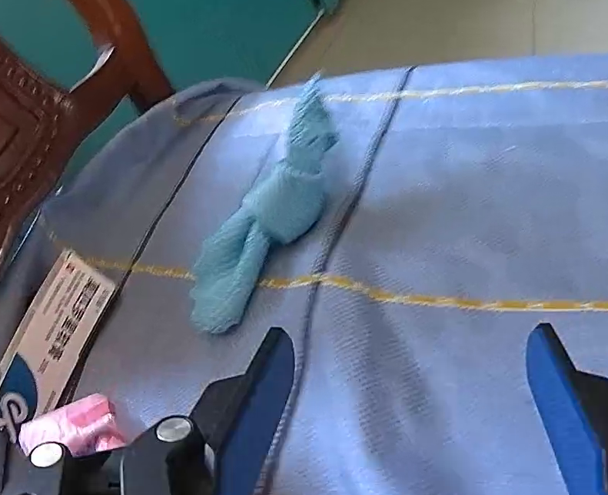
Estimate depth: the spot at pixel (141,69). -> 15.5 inches
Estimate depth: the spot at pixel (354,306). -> 8.6 inches
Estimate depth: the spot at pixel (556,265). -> 7.3 inches
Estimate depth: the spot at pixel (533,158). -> 8.9 inches
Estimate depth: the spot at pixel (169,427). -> 3.1 inches
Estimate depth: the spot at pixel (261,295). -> 9.9 inches
